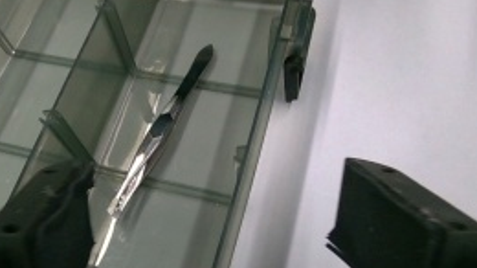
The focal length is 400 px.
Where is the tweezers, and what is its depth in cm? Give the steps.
Pixel: (153, 144)
Opposite edges: (112, 216), (209, 45)
Size in pixels = √((209 - 112)² + (216 - 45)²) = 197 px
True size ≈ 8.5 cm
Distance = focal length · true size / size in pixels = 400 · 8.5 / 197 = 17.3 cm
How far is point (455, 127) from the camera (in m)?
0.150
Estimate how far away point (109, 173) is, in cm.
16.0
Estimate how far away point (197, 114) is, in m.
0.166
